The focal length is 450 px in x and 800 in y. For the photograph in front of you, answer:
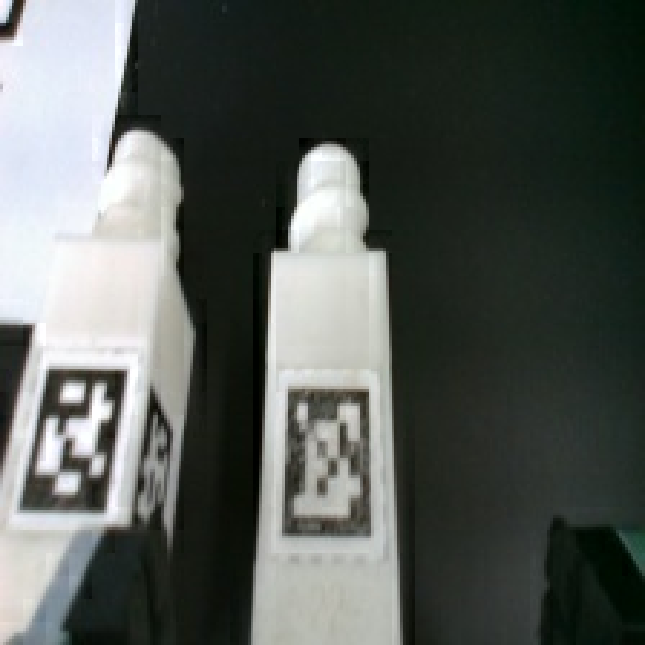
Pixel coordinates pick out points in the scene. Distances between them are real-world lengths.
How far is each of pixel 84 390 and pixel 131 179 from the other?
0.041 meters

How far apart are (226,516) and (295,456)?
38mm

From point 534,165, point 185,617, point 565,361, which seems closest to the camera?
point 185,617

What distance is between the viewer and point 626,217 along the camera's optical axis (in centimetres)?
16.2

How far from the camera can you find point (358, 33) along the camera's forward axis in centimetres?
18.7

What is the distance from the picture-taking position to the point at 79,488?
0.100m

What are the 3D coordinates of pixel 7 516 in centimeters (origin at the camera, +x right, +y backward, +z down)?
(-6.9, -9.8, 2.4)

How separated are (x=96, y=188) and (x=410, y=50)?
0.403 ft

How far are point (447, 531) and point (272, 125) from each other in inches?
4.04

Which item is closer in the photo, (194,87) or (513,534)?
(513,534)

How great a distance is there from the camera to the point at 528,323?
0.489 feet

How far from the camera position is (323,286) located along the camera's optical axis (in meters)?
0.115

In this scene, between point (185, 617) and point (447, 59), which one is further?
point (447, 59)

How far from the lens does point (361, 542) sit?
0.095 metres

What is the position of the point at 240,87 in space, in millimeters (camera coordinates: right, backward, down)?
(-34, -178, -50)

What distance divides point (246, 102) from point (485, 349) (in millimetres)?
102

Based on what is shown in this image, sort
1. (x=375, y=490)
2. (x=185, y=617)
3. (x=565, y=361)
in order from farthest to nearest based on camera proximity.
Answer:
(x=565, y=361) → (x=185, y=617) → (x=375, y=490)

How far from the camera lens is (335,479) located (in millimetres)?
100

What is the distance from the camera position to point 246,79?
0.587 feet

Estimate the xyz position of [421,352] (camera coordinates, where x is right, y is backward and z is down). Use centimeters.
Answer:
(3.0, -14.5, 0.6)

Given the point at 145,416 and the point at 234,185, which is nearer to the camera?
the point at 145,416

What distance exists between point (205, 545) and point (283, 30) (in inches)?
4.70

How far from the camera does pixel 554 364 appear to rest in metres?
0.145
